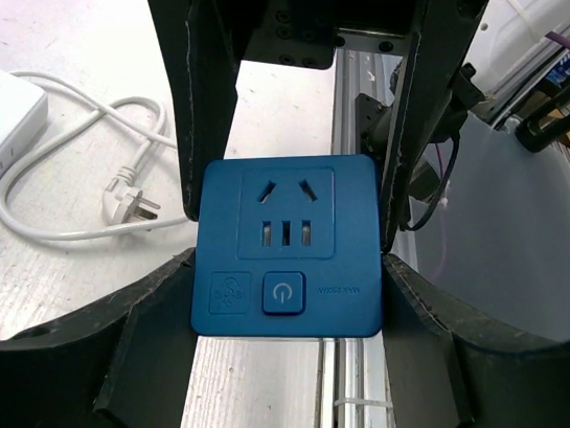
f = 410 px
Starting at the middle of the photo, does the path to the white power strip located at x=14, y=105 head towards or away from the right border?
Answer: away from
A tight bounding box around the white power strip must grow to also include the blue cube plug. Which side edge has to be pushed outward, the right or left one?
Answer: right
